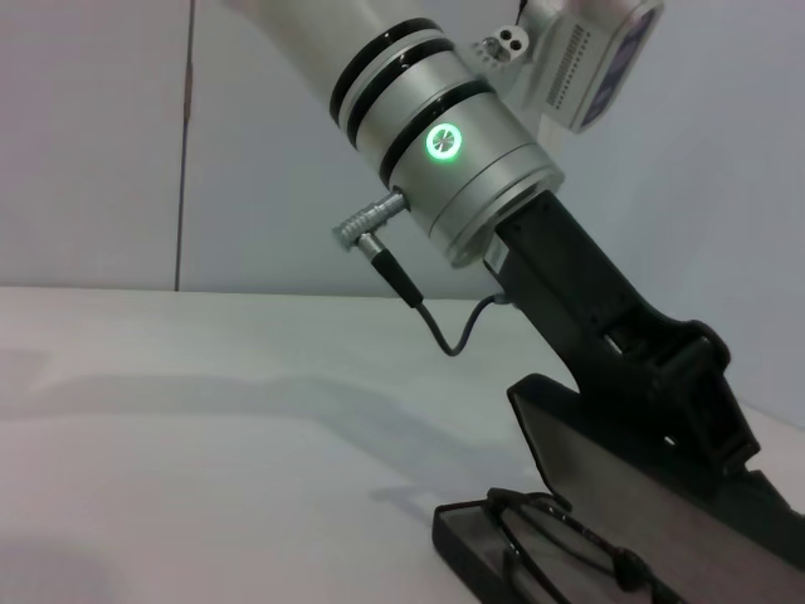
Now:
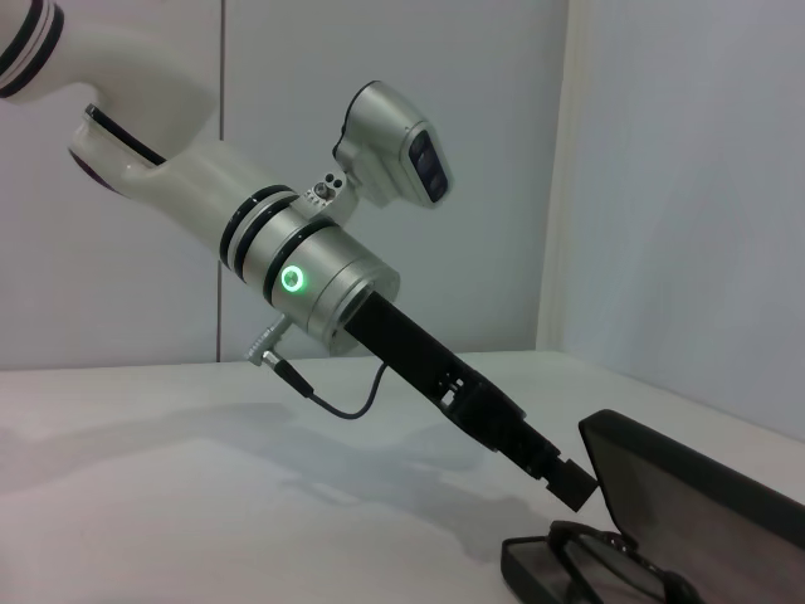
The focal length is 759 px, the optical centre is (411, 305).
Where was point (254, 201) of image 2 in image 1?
moved
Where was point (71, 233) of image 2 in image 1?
[17, 146]
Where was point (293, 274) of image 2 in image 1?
moved
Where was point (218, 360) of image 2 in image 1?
[176, 289]
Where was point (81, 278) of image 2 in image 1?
[27, 196]
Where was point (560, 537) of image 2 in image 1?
[497, 505]
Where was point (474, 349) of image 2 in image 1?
[443, 298]
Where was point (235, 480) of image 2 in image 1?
[170, 421]
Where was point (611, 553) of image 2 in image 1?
[551, 522]
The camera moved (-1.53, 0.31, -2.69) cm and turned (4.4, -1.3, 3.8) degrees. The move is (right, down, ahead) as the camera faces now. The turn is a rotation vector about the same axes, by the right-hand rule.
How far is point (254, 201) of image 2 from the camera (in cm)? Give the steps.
Match in image 1: it moved, so can't triangulate
Estimated depth ≈ 34.8 cm
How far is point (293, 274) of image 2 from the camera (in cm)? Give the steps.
Match in image 1: it moved, so can't triangulate
Estimated depth ≈ 33.8 cm
